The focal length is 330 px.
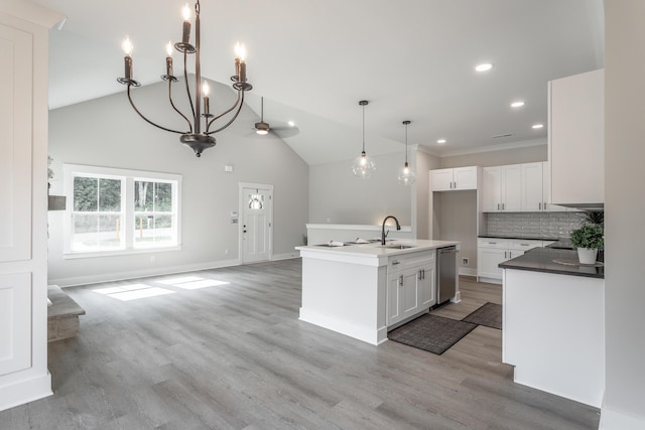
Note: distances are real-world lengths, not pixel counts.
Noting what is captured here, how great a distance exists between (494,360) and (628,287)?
1.39m

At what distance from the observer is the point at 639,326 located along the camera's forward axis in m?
1.82

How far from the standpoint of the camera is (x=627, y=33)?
5.96 ft

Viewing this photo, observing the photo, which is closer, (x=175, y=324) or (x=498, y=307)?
(x=175, y=324)

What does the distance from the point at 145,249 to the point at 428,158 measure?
629 cm

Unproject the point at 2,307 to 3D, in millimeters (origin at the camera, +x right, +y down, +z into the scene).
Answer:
(-2093, 606, 2146)

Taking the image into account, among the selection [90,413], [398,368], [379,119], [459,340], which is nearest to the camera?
[90,413]

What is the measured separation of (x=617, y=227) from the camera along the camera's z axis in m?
1.87

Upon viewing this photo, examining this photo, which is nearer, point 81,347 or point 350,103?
point 81,347

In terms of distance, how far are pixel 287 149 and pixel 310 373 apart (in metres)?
7.61

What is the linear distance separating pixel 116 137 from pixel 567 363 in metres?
7.25

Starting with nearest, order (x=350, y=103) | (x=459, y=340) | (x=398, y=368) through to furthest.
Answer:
(x=398, y=368), (x=459, y=340), (x=350, y=103)

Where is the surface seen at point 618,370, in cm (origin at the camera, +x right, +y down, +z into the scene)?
(168, 88, 187)

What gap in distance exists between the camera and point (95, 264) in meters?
5.98

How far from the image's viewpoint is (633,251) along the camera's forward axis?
1.82m

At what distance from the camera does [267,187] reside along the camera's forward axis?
8891 millimetres

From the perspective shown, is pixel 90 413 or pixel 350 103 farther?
pixel 350 103

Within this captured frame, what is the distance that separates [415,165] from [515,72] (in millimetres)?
3574

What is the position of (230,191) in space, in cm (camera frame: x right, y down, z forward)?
(-225, -57, 801)

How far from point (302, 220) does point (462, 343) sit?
23.2ft

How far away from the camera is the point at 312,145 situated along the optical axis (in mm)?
9008

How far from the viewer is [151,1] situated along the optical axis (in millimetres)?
2273

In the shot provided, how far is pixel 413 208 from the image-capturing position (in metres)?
6.94
